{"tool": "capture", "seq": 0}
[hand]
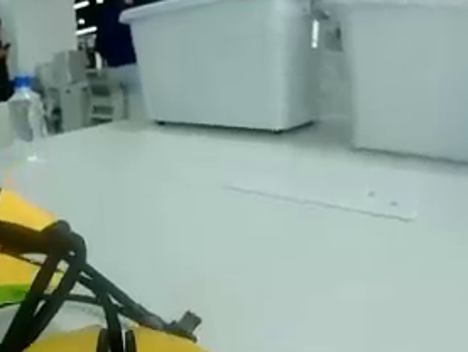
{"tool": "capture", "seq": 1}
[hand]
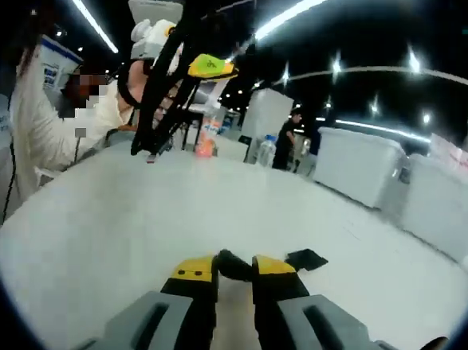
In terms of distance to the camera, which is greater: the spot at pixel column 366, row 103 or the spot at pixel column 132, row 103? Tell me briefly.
That's the spot at pixel column 366, row 103.
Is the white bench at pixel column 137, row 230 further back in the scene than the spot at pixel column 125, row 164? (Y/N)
N.
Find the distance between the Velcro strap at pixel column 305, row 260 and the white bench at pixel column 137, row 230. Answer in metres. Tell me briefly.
Best guess: 0.177 meters.
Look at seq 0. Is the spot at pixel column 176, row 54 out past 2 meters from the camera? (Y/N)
N.
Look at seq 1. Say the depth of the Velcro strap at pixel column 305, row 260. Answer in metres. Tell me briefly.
The Velcro strap at pixel column 305, row 260 sits about 0.155 meters away.
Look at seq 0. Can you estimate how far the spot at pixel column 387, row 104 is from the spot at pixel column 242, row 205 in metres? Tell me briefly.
About 0.308 meters.
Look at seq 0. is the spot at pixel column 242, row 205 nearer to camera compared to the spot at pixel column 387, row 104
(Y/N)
Y.
